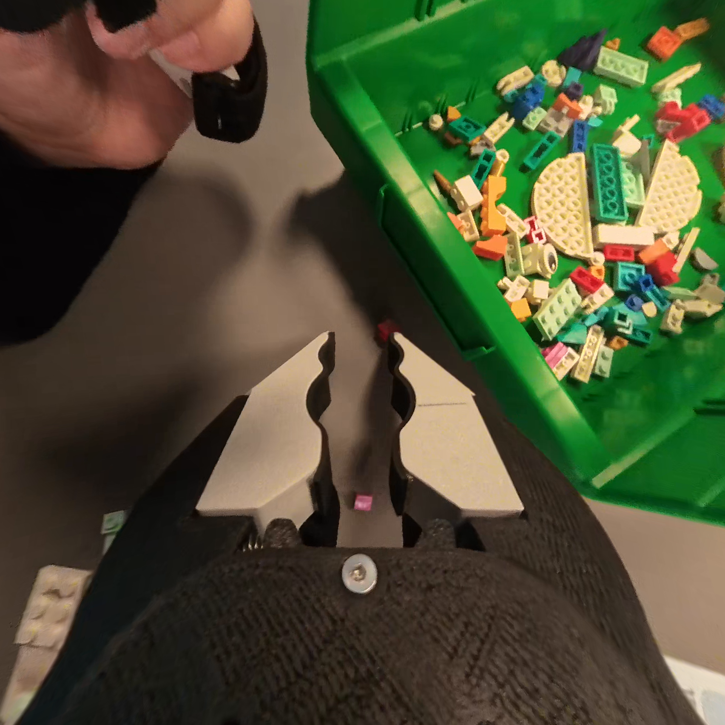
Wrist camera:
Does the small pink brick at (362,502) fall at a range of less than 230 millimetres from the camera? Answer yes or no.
yes

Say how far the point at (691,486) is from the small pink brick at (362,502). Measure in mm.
115 millimetres

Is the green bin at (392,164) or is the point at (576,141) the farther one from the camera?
the point at (576,141)

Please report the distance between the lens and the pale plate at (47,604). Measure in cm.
11.0 centimetres

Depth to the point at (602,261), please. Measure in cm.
17.2 centimetres

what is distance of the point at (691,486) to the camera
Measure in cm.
8.8 centimetres

